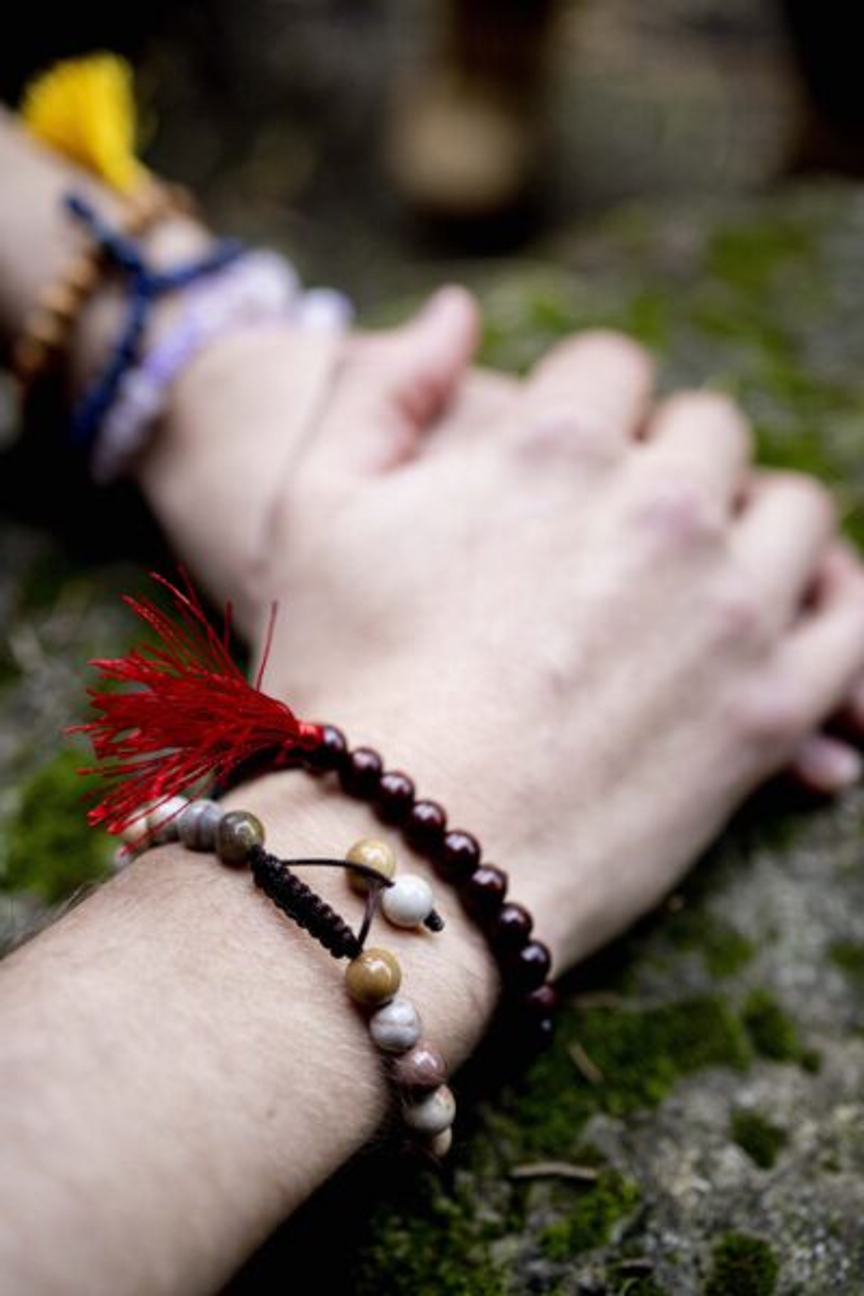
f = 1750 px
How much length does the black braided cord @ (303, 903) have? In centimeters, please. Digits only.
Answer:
2.5
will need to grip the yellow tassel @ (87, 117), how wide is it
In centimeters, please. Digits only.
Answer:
2.7
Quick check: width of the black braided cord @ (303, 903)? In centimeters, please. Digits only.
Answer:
0.6
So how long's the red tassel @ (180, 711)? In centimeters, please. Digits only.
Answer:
4.9
